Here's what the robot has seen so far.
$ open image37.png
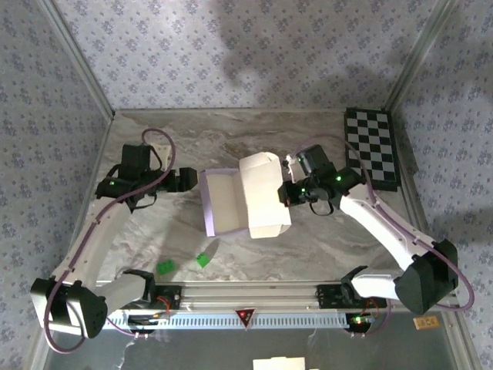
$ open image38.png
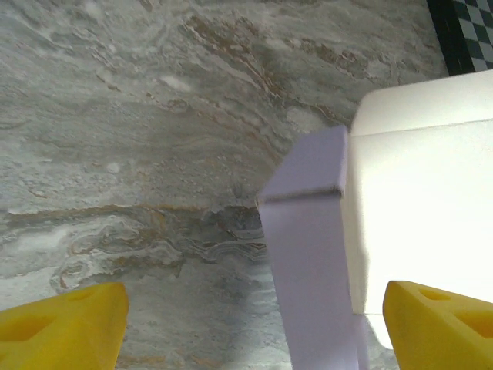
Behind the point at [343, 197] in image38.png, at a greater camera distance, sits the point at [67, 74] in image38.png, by 15.0 centimetres.
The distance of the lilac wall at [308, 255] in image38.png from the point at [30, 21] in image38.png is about 33.0 centimetres.
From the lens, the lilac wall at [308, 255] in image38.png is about 14.4 centimetres away.
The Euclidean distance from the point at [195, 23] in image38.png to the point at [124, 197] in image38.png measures 22.3 centimetres.
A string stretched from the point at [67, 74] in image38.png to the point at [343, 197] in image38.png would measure 28.4 centimetres.
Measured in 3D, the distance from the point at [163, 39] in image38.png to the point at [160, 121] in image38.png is 10.1 centimetres.
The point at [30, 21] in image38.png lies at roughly 28.2 centimetres from the camera.
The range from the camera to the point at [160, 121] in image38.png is 30.8 centimetres.
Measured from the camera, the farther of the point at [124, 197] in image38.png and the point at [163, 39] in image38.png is the point at [163, 39] in image38.png.
